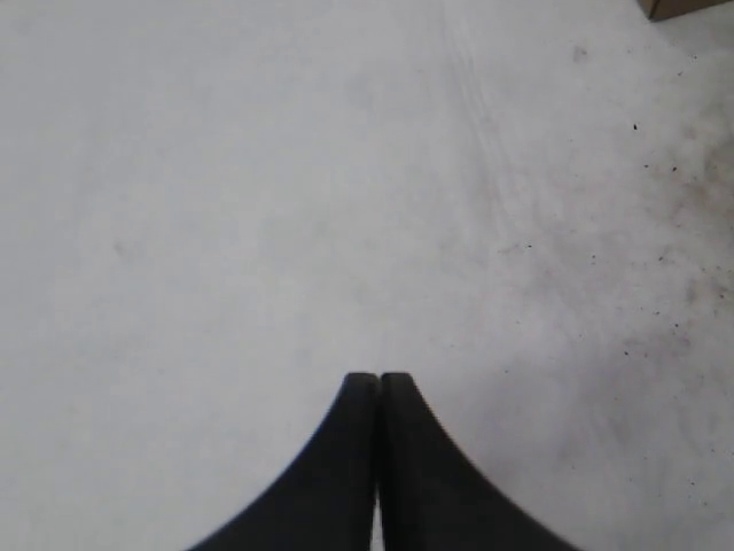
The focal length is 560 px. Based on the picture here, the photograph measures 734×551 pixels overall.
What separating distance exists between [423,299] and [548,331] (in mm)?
59

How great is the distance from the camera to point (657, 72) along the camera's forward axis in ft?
0.991

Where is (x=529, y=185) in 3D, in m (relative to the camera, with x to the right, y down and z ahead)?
(0.082, -0.033, 0.289)

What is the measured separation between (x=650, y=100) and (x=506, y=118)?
2.87 inches

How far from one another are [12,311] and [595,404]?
0.305 metres

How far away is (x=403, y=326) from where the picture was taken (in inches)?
10.69

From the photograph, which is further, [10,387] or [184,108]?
[184,108]

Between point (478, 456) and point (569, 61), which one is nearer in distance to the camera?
point (478, 456)

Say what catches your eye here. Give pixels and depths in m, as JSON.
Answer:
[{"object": "bare bench", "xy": [231, 172], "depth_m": 0.325}]

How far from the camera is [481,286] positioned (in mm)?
272

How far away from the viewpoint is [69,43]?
1.288ft

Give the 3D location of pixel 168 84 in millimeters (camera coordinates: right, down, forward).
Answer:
(-127, -105, 361)

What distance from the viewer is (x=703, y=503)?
224 mm

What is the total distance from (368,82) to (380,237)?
101 millimetres

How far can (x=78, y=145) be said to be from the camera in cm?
35.4

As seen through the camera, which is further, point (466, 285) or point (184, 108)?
point (184, 108)

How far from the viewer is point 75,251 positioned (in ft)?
1.062

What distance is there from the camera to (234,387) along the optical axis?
0.905ft
